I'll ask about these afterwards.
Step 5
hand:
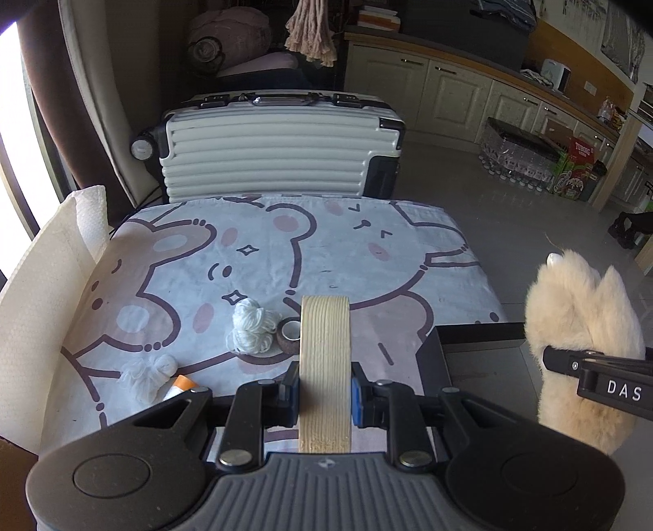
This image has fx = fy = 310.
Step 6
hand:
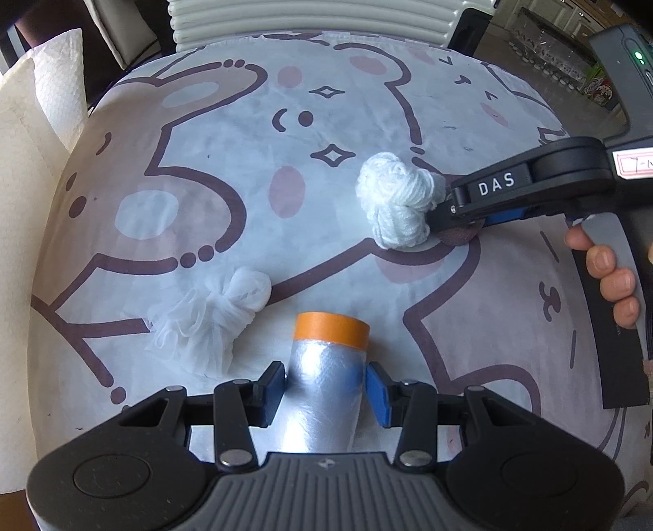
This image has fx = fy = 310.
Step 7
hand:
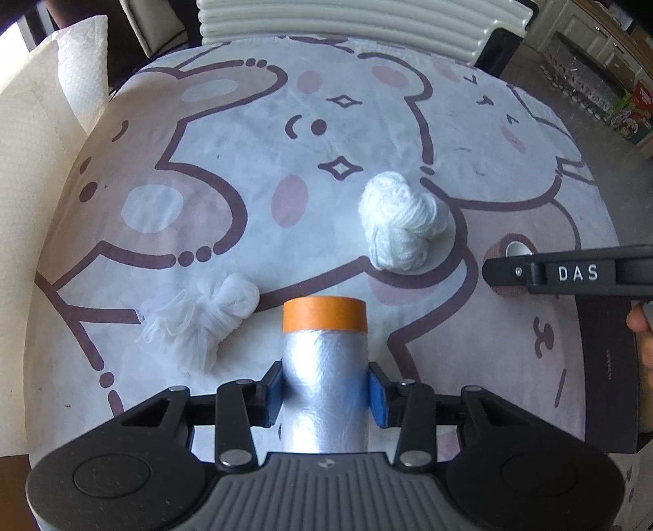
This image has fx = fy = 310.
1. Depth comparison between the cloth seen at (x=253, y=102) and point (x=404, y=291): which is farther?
the cloth seen at (x=253, y=102)
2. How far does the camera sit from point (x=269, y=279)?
about 20.5 cm
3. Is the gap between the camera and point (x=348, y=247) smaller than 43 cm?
yes
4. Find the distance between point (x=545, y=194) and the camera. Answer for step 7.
about 26.8 cm
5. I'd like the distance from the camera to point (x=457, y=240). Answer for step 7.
about 23.0 cm
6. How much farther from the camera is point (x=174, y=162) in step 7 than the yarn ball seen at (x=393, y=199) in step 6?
5.1 cm
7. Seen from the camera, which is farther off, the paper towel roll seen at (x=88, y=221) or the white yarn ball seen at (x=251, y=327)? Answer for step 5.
the paper towel roll
